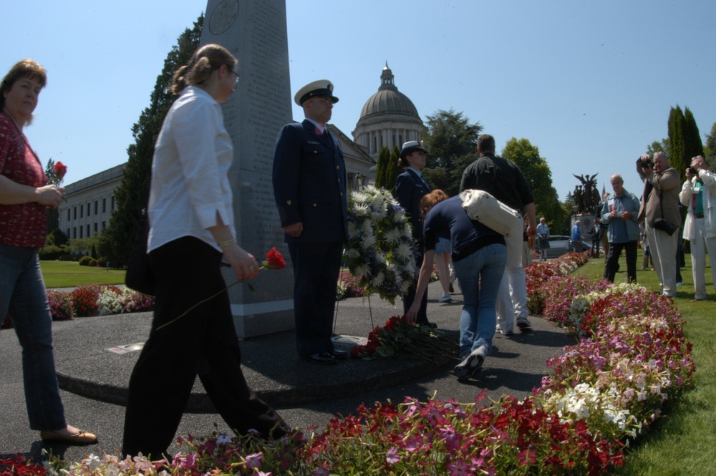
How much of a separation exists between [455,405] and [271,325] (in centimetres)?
366

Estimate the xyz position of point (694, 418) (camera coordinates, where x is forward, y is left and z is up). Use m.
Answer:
(3.15, -1.91, -1.02)

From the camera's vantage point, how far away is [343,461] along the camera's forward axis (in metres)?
2.22

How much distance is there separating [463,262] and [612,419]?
196 cm

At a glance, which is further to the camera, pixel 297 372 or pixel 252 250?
pixel 252 250

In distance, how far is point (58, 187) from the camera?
332 cm

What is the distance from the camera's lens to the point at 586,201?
4253 cm

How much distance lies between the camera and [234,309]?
18.4 feet

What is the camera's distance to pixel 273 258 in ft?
8.42

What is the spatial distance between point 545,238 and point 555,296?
21886 mm

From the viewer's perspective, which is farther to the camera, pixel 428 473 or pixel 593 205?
pixel 593 205

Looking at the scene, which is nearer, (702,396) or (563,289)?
(702,396)

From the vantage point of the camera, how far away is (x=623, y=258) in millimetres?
21562

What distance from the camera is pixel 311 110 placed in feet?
16.0

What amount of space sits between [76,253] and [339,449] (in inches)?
3050

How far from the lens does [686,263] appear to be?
17750 millimetres

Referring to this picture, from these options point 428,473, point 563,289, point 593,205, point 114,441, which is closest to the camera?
point 428,473

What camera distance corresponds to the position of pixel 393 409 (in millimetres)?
2600

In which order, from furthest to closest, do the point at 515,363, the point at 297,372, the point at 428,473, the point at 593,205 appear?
the point at 593,205
the point at 515,363
the point at 297,372
the point at 428,473

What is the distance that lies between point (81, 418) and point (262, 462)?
1936 millimetres

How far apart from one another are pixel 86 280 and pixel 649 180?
2205cm

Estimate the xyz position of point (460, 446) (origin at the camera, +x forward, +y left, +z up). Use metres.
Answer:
(2.15, -0.40, -0.81)

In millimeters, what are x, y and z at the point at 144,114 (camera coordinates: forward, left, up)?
(36125, 13883, 8073)
